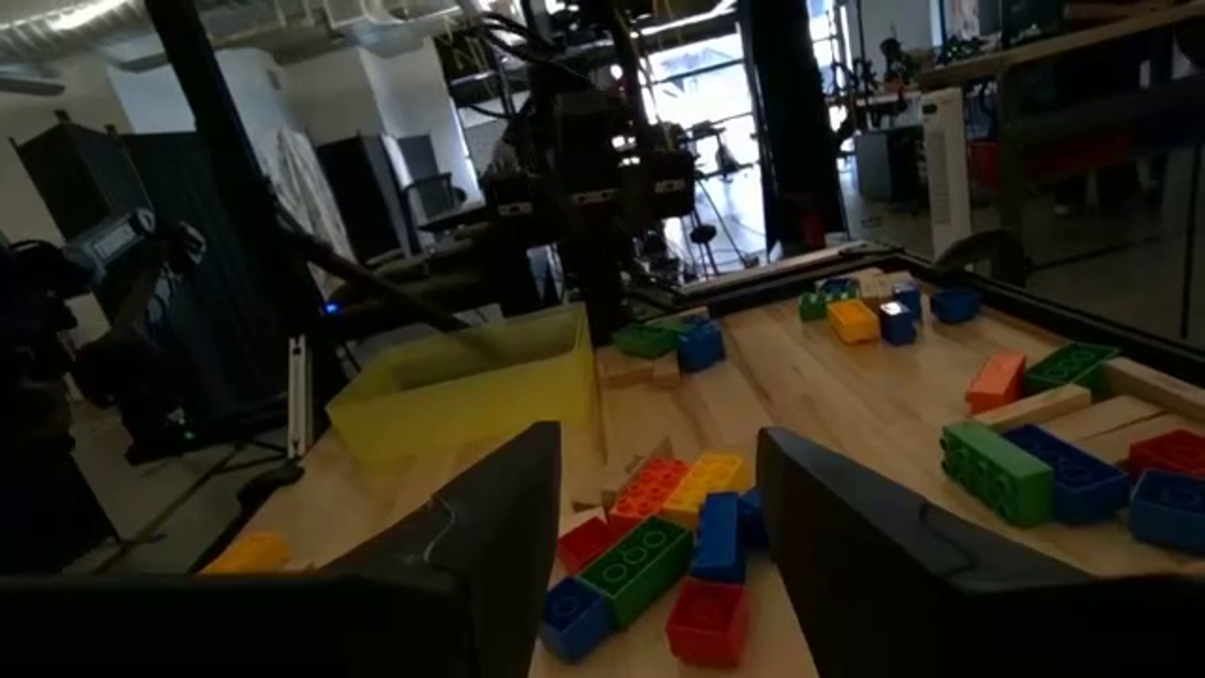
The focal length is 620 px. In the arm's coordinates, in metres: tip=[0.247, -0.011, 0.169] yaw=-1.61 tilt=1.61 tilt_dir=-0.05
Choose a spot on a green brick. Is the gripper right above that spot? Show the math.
Green brick: at (642, 565)
Going straight down, the gripper lands: below the picture
Offset right in the picture ≈ -0.035 m
Offset up in the picture ≈ 0.180 m
Picture right, in the arm's axes = (cos(yaw), sin(yaw)) = (cos(-1.61), sin(-1.61)) = (-0.039, -0.999)
Picture up, in the arm's axes = (-sin(yaw), cos(yaw)) = (0.999, -0.039)
Move = offset right × picture right + offset up × picture up = -0.035 × (-0.039, -0.999) + 0.180 × (0.999, -0.039) = (0.181, 0.028) m
Goal = tip + move = (0.247, -0.011) + (0.181, 0.028) = (0.428, 0.017) m
Length of the move = √(0.181² + 0.028²) = 0.183 m
Lined up (within 0.02 m)? 0.183 ≥ 0.02, so no
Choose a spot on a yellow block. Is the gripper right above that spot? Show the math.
Yellow block: at (718, 473)
Going straight down, the gripper lands: below the picture
Offset right in the picture ≈ 0.019 m
Offset up in the picture ≈ 0.258 m
Picture right, in the arm's axes = (cos(yaw), sin(yaw)) = (cos(-1.61), sin(-1.61)) = (-0.039, -0.999)
Picture up, in the arm's axes = (-sin(yaw), cos(yaw)) = (0.999, -0.039)
Move = offset right × picture right + offset up × picture up = 0.019 × (-0.039, -0.999) + 0.258 × (0.999, -0.039) = (0.257, -0.029) m
Goal = tip + move = (0.247, -0.011) + (0.257, -0.029) = (0.504, -0.040) m
Length of the move = √(0.257² + (-0.029)²) = 0.259 m
Lined up (within 0.02 m)? 0.259 ≥ 0.02, so no
